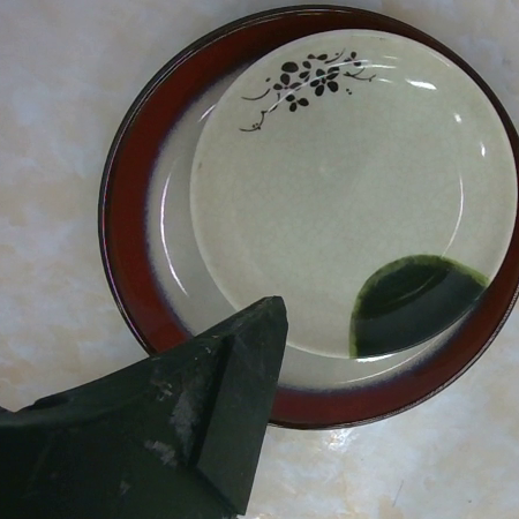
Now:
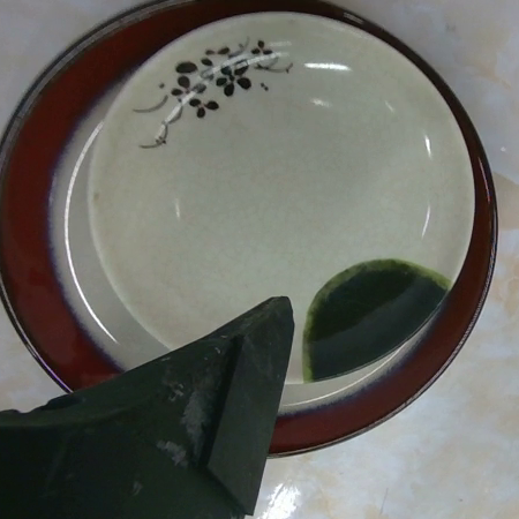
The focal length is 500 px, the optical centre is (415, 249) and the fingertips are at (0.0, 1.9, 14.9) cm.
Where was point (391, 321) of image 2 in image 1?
[430, 311]
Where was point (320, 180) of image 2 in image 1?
[383, 177]
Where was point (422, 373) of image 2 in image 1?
[450, 367]
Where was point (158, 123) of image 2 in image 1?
[258, 112]
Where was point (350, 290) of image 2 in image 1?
[397, 279]
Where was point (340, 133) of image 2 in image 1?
[407, 138]
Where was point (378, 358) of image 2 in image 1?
[414, 344]
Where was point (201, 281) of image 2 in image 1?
[269, 255]
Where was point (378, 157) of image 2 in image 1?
[436, 163]
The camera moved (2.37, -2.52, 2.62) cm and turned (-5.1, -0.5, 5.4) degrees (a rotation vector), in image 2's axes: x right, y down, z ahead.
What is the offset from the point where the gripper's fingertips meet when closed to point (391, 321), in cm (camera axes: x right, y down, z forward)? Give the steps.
Match in image 1: (430, 311)
Lens distortion: small
With the camera's turn undone = (430, 311) rotated by (5.1, 0.5, -5.4) degrees = (438, 264)
Shift in y = 264 - 321 = -57 px
Pixels from centre = 264 - 249 = 15 px
Depth = (focal length · move down - pixels from centre · move ahead) / shift = (500 · (-2.52) - 15 · 2.62) / (-57) = (-1260 - 39.3) / (-57) = -1299.3 / (-57) = 22.8 cm
Right of the camera = (x - centre x) · depth / focal length = (391 - 415) · 22.8 / 500 = -1.1 cm
Down from the camera = (y - centre y) · depth / focal length = (321 - 249) · 22.8 / 500 = 3.3 cm
Offset = (right, down, depth) - fingertips = (-1.1, 3.3, 22.8) - (0.0, 1.9, 14.9) = (-1.1, 1.4, 7.9) cm
Would the fingertips close on that exact spot? no
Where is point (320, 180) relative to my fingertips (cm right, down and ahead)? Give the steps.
Match in image 1: (383, 177)
Lens distortion: small
With the camera's turn undone = (383, 177) rotated by (5.1, 0.5, -5.4) degrees = (378, 134)
Shift in x = 378 - 320 = 58 px
Pixels from centre = 378 - 415 = -37 px
Depth = (focal length · move right - pixels from centre · move ahead) / shift = (500 · 2.37 - (-37) · 2.62) / 58 = (1185 - (-96.94)) / 58 = 1281.94 / 58 = 22.1 cm
Right of the camera = (x - centre x) · depth / focal length = (320 - 415) · 22.1 / 500 = -4.2 cm
Down from the camera = (y - centre y) · depth / focal length = (180 - 249) · 22.1 / 500 = -3.0 cm
Offset = (right, down, depth) - fingertips = (-4.2, -3.0, 22.1) - (0.0, 1.9, 14.9) = (-4.2, -4.9, 7.2) cm
Would the fingertips close on that exact spot? no
